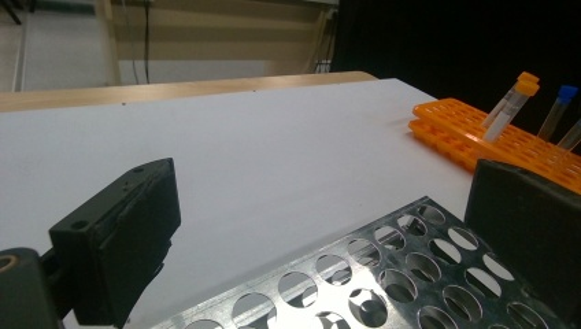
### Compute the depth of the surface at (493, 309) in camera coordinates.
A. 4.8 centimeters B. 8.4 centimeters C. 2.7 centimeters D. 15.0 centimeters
D

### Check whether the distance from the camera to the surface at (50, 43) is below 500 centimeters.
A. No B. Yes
B

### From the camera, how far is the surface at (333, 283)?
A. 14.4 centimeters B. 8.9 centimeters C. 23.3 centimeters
A

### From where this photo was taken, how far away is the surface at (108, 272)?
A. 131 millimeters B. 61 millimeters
B

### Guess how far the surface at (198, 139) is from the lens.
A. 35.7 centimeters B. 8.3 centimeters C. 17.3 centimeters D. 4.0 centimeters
A

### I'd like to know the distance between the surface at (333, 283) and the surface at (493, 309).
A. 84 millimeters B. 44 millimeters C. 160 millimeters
A

